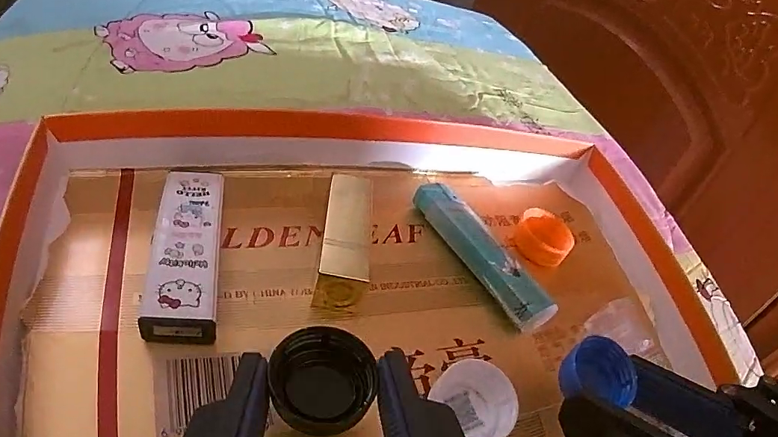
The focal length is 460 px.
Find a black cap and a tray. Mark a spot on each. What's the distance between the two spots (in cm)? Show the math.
Black cap: pixel (321, 385), depth ~ 12.5 cm
Tray: pixel (1, 248), depth ~ 12.4 cm
Gap across the image ~ 11.2 cm
Depth gap = 12.5 - 12.4 = 0.1 cm
Total distance = sqrt(gap across the image**2 + depth gap**2) = sqrt(11.2**2 + 0.1**2) = 11.2 cm
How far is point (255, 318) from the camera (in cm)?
15.6
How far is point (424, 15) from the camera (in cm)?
43.0
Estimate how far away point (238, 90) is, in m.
0.26
